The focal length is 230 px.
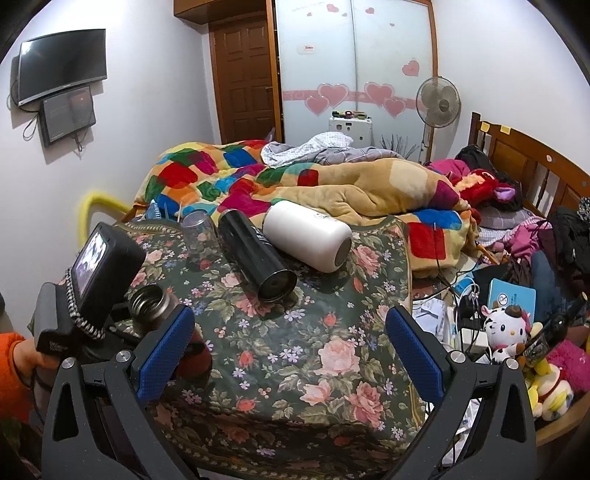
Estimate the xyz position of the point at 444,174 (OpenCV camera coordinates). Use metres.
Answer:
(0.861, -0.385, 1.000)

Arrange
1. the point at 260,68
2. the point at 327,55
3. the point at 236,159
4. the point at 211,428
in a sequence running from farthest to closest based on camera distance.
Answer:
the point at 260,68 > the point at 327,55 > the point at 236,159 > the point at 211,428

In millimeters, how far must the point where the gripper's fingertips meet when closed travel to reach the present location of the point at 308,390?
169

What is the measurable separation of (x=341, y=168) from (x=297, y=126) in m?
1.536

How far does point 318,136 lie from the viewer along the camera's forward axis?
105.9 cm

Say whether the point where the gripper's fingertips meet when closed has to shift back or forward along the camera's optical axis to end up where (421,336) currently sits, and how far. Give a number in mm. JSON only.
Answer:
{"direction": "back", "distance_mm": 46}

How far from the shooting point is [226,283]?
0.368 metres

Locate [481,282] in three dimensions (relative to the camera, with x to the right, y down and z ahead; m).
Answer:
(0.554, 0.108, 0.470)

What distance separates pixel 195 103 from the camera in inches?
85.14

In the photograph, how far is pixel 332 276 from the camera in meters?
0.363

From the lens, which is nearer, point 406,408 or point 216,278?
point 406,408

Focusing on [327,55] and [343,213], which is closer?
[343,213]

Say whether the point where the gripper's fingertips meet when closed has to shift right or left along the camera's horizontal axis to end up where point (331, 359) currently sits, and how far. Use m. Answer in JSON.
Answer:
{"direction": "right", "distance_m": 0.053}

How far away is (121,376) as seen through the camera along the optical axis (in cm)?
5.6

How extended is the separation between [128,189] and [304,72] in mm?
1824

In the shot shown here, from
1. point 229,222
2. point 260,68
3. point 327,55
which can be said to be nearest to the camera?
point 229,222

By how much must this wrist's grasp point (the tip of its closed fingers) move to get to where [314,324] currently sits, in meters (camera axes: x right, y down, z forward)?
(0.036, 0.073, 0.170)

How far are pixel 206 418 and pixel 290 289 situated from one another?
0.240 metres

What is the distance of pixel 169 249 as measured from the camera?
0.453 meters

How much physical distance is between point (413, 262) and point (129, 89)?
6.983 ft

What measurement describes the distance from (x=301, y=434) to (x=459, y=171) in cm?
135.8

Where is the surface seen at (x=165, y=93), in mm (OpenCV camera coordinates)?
(-1185, -1453, 1607)

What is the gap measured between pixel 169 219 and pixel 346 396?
2.329 feet

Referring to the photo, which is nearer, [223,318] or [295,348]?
[295,348]

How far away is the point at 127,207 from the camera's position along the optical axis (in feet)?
4.454

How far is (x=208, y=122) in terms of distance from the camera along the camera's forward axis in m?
2.534

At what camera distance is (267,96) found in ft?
7.717
